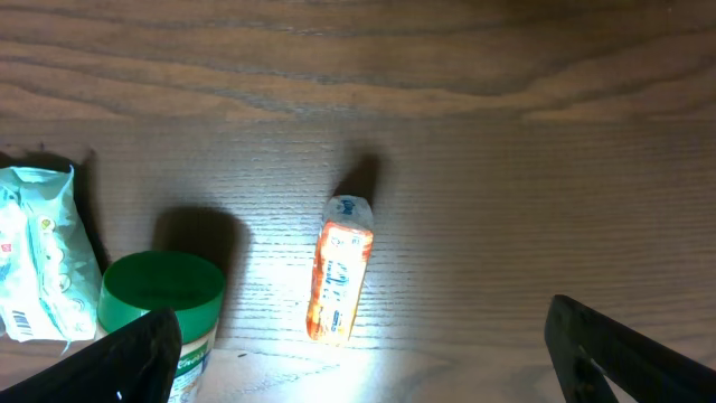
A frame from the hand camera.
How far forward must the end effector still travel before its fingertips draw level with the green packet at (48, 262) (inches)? I'd say 4.3 inches.
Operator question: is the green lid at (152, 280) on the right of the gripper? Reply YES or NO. NO
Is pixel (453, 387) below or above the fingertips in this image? Pixel (453, 387) appears below the fingertips in the image.
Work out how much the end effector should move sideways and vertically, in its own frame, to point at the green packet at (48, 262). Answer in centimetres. Move 18.7 centimetres to the left and 5.4 centimetres down.
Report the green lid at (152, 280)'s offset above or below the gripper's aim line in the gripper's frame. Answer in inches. The up/down offset of the green lid at (152, 280) from the tool axis, in the gripper's frame, is 2.2 inches down.
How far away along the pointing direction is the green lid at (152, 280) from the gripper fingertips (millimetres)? 97 millimetres ahead.
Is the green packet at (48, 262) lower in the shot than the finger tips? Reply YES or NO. NO.
